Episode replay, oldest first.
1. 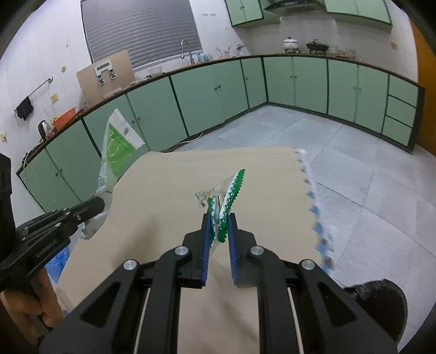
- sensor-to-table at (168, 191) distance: 39.3 cm
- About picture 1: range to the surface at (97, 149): 115.0 cm
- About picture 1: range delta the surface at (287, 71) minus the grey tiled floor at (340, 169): 65.9 cm
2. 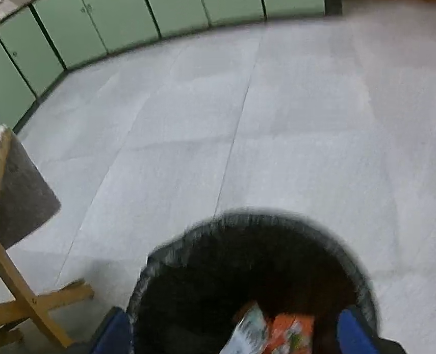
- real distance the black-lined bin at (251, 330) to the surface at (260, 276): 9.2 cm
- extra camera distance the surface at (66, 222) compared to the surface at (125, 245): 15.9 cm
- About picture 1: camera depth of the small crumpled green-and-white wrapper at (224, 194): 13.3 cm
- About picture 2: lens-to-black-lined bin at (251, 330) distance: 46.8 cm
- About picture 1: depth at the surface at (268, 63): 176.1 cm
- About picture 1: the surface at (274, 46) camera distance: 191.0 cm
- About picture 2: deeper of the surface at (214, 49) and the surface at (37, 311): the surface at (214, 49)
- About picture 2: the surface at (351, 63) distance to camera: 124.8 cm
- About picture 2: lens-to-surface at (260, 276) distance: 49.3 cm
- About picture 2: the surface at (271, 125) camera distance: 106.0 cm
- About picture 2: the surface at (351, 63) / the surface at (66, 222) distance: 132.7 cm
